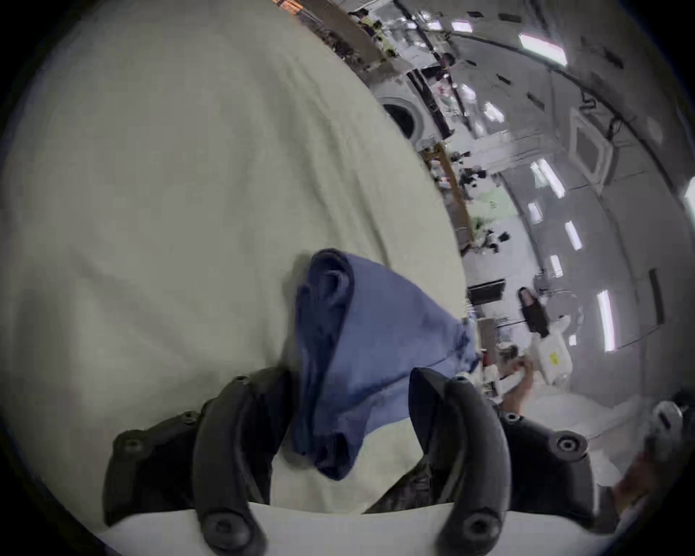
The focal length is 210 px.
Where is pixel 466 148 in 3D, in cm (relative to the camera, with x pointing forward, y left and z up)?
(493.0, -370.8, 409.5)

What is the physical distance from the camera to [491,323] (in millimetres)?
3145

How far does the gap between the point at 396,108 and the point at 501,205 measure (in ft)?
15.87

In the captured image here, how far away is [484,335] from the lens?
315.7 cm

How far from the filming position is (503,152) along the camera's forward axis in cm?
451.5

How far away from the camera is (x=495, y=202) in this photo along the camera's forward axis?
167.25 inches

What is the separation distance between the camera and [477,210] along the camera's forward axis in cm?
444.7

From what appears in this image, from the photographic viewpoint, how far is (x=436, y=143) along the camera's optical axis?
1.22 metres

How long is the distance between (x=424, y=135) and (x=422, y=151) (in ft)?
0.59

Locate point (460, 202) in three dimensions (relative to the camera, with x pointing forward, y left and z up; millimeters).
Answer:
(1723, -1094, 736)

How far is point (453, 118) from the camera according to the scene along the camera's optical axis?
212.04 inches

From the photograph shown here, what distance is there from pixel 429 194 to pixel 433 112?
2.654 ft

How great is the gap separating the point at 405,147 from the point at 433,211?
27.3 cm

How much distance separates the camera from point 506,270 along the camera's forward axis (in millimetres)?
4120

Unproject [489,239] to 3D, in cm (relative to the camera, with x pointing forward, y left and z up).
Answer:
(355.3, -291.5, 80.1)

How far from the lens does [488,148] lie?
4.61m
